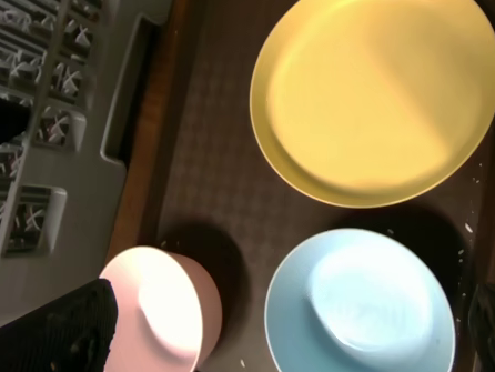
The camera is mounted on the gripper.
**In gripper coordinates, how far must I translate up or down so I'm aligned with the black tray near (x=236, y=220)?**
0.093 m down.

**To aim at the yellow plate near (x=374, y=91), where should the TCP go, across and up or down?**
0.066 m right / 0.018 m up.

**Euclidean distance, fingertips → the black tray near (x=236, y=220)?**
0.228 m.

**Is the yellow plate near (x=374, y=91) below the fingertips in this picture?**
No.

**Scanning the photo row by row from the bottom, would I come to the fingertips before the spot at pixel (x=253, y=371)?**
No.

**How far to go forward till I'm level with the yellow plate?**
0.214 m.

